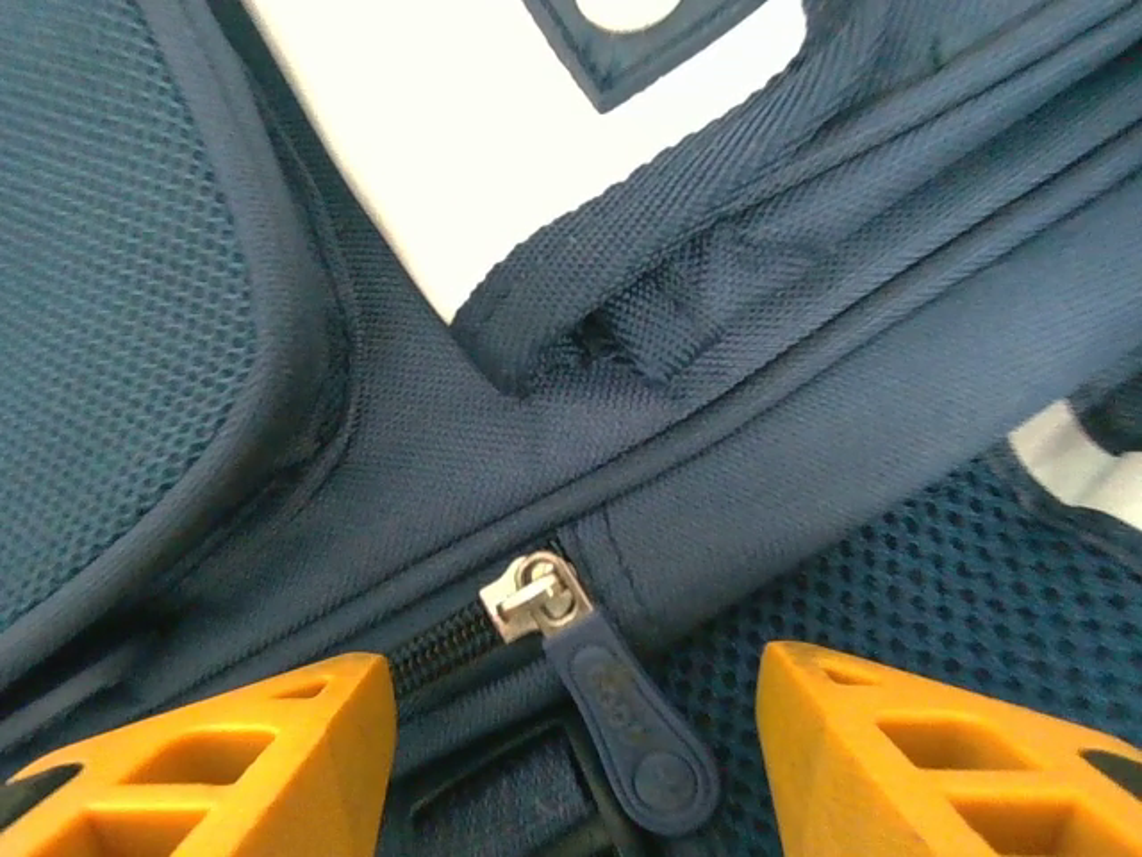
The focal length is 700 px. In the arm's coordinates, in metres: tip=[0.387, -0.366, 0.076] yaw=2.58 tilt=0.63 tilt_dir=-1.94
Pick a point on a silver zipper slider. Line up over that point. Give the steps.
Silver zipper slider: at (537, 595)
Going straight down, the gripper lands at: (569, 677)
Offset right in the picture ≈ -0.004 m
Offset up in the picture ≈ 0.012 m
Picture right, in the arm's axes = (cos(yaw), sin(yaw)) = (cos(2.58), sin(2.58)) = (-0.846, 0.533)
Picture up, in the arm's axes = (-sin(yaw), cos(yaw)) = (-0.533, -0.846)
Move = offset right × picture right + offset up × picture up = -0.004 × (-0.846, 0.533) + 0.012 × (-0.533, -0.846) = (-0.003, -0.012) m
Goal = tip + move = (0.387, -0.366) + (-0.003, -0.012) = (0.384, -0.378) m
Length of the move = √((-0.003)² + (-0.012)²) = 0.012 m
Lined up already (within 0.02 m)? 0.012 < 0.02, so yes
